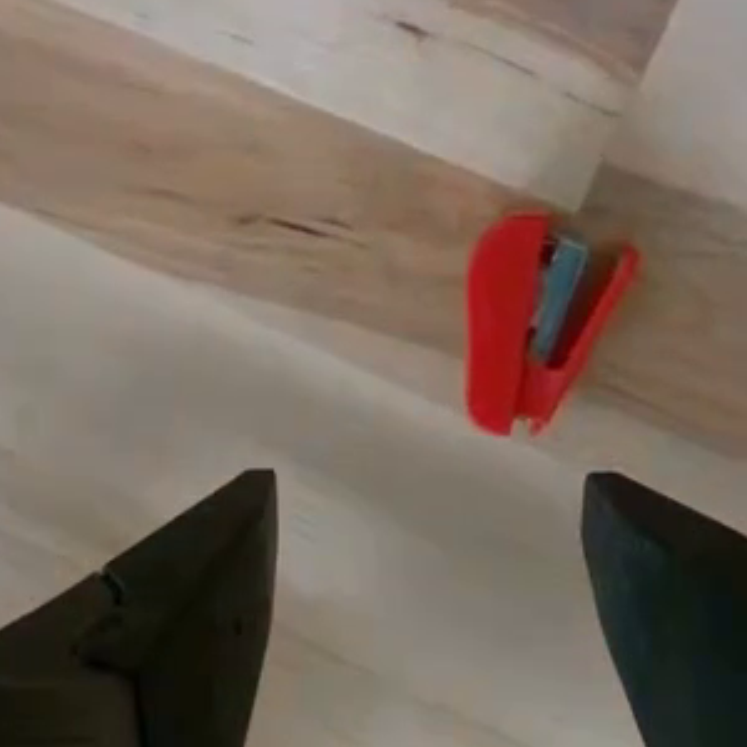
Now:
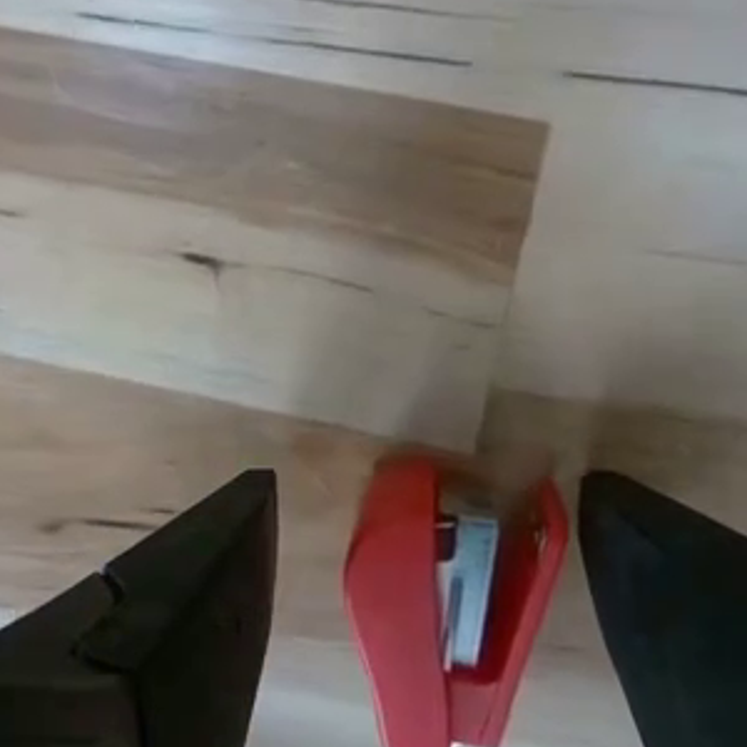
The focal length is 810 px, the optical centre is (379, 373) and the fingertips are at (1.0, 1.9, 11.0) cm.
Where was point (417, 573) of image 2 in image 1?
[523, 276]
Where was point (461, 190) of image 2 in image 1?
[614, 4]
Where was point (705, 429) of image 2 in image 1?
out of view
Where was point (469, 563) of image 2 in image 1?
[560, 274]
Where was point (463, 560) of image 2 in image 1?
[557, 270]
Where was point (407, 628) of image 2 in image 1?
[506, 318]
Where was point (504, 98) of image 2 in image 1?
out of view
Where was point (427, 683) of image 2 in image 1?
[509, 365]
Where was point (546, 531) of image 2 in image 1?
[617, 271]
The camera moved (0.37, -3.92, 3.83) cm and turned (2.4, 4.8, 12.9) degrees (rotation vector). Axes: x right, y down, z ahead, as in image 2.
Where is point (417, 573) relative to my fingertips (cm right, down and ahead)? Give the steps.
Same point in image 1: (523, 276)
Lens distortion: small
Corrected for the turn = (523, 276) rotated by (-2.4, -4.8, -12.9) degrees = (433, 289)
Shift in y = 289 - 573 = -284 px
Pixels from centre = 289 - 373 = -84 px
Depth = (focal length * move down - pixels from centre * move ahead) / shift = (810 * (-3.92) - (-84) * 3.83) / (-284) = (-3175.2 - (-321.72)) / (-284) = -2853.48 / (-284) = 10.0 cm
Right of the camera = (x - centre x) * depth / focal length = (417 - 379) * 10.0 / 810 = 0.5 cm
Down from the camera = (y - centre y) * depth / focal length = (573 - 373) * 10.0 / 810 = 2.5 cm
Offset = (right, down, depth) - fingertips = (0.5, 2.5, 10.0) - (1.0, 1.9, 11.0) = (-0.5, 0.6, -1.0) cm
Would the fingertips close on that exact spot? yes
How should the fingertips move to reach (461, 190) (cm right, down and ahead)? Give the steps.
Same point in image 1: (614, 4)
Lens distortion: small
Corrected for the turn = (614, 4) rotated by (-2.4, -4.8, -12.9) degrees = (458, 16)
Shift in y = 16 - 190 = -174 px
Pixels from centre = 16 - 373 = -357 px
Depth = (focal length * move down - pixels from centre * move ahead) / shift = (810 * (-3.92) - (-357) * 3.83) / (-174) = (-3175.2 - (-1367.31)) / (-174) = -1807.89 / (-174) = 10.4 cm
Right of the camera = (x - centre x) * depth / focal length = (461 - 379) * 10.4 / 810 = 1.1 cm
Down from the camera = (y - centre y) * depth / focal length = (190 - 373) * 10.4 / 810 = -2.3 cm
Offset = (right, down, depth) - fingertips = (1.1, -2.3, 10.4) - (1.0, 1.9, 11.0) = (0.1, -4.2, -0.6) cm
Would the fingertips close on that exact spot? no
